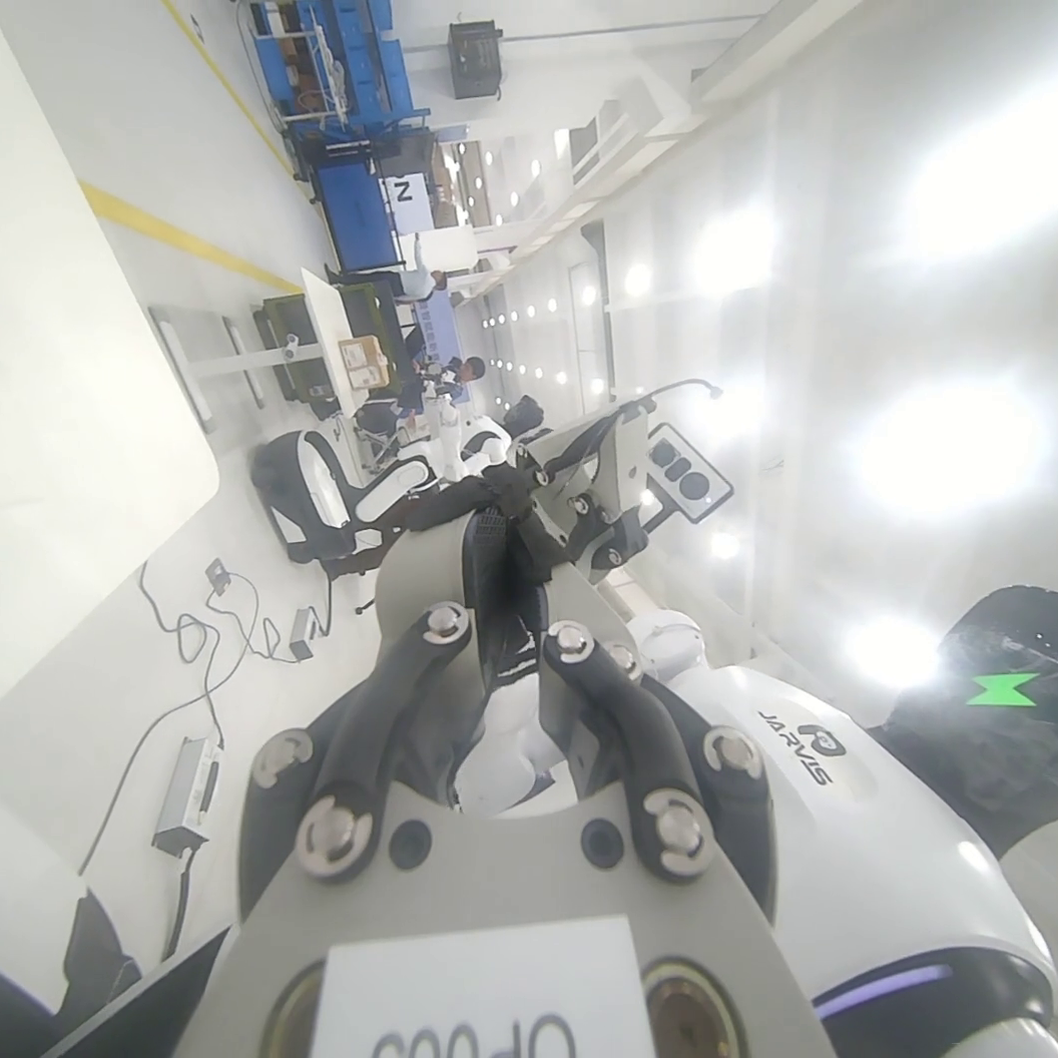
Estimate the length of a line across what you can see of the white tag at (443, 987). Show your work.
Actual size ≈ 3.5 cm
Edge pixels: (323, 987), (640, 987)
Size in the image = 640 - 323 = 317 px
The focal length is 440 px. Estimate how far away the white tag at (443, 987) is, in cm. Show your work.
Distance from the camera = focal length · actual size / size in the image = 440 · 3.5 / 317 = 4.9 cm
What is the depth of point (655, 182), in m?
5.099
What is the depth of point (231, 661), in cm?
162.2
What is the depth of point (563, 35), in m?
4.633
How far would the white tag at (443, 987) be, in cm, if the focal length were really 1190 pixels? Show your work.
Distance from the camera = focal length · actual size / size in the image = 1190 · 3.5 / 317 = 13.1 cm
